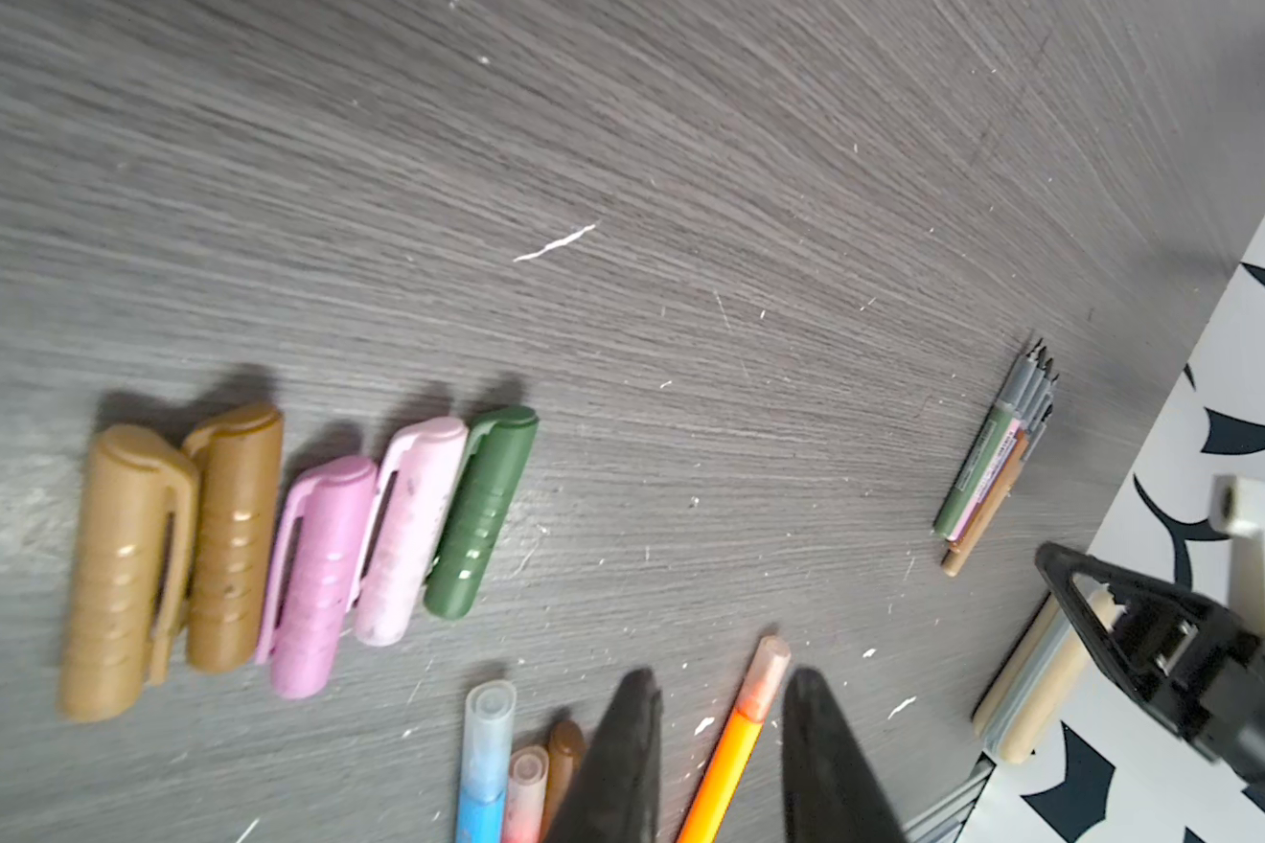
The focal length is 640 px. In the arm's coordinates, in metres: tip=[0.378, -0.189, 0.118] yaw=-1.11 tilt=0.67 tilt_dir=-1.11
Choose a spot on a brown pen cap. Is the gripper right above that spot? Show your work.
Brown pen cap: pixel (237, 444)
Going straight down, the gripper lands at: (457, 399)
Error right in the image ≈ -0.046 m
Error up in the image ≈ 0.011 m, after correcting for the viewing angle (in raw pixels, the point is below the landing spot)
Image right, in the arm's axes = (cos(yaw), sin(yaw)) = (cos(-1.11), sin(-1.11)) = (0.445, -0.896)
Image up, in the arm's axes = (-sin(yaw), cos(yaw)) = (0.896, 0.445)
Move = error right × image right + error up × image up = -0.046 × (0.445, -0.896) + 0.011 × (0.896, 0.445) = (-0.011, 0.046) m
New position = tip + move = (0.378, -0.189) + (-0.011, 0.046) = (0.367, -0.143) m
Length of the move = √((-0.011)² + 0.046²) = 0.047 m
Lined up (within 0.02 m)? 0.047 ≥ 0.02, so no
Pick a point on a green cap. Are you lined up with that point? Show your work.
Green cap: pixel (505, 431)
Going straight down, the gripper lands at: (457, 399)
Error right in the image ≈ 0.008 m
Error up in the image ≈ -0.007 m
Image right, in the arm's axes = (cos(yaw), sin(yaw)) = (cos(-1.11), sin(-1.11)) = (0.445, -0.896)
Image up, in the arm's axes = (-sin(yaw), cos(yaw)) = (0.896, 0.445)
Move = error right × image right + error up × image up = 0.008 × (0.445, -0.896) + (-0.007) × (0.896, 0.445) = (-0.003, -0.010) m
New position = tip + move = (0.378, -0.189) + (-0.003, -0.010) = (0.375, -0.199) m
Length of the move = √((-0.003)² + (-0.010)²) = 0.010 m
Lined up (within 0.02 m)? 0.010 < 0.02, so yes
